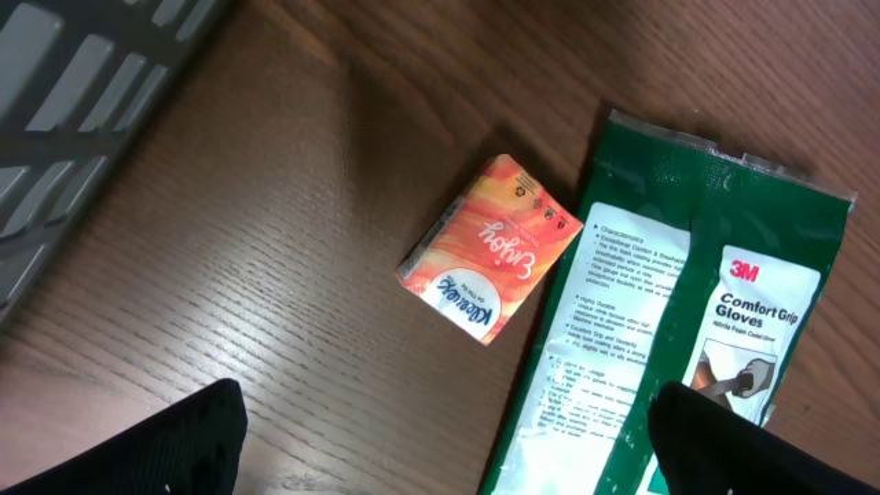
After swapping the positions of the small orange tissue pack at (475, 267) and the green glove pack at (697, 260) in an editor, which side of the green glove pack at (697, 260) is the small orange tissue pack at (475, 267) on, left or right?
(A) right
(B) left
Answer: A
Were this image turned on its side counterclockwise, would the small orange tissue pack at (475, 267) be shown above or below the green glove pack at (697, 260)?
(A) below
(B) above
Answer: A
